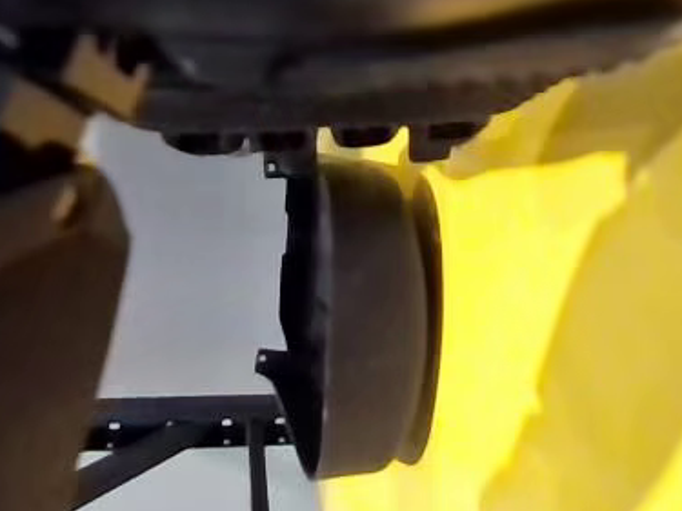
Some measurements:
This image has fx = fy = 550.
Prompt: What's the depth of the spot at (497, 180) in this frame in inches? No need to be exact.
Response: The distance from the camera to the spot at (497, 180) is 7 inches.

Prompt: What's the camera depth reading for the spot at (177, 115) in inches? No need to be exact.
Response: The distance between the lens and the spot at (177, 115) is 3 inches.

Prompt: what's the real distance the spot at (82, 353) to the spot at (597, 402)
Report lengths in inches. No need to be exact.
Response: A straight line from the spot at (82, 353) to the spot at (597, 402) would be 5 inches long.

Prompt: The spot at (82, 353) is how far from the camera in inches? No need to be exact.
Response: The estimated depth of the spot at (82, 353) from the camera is 3 inches.

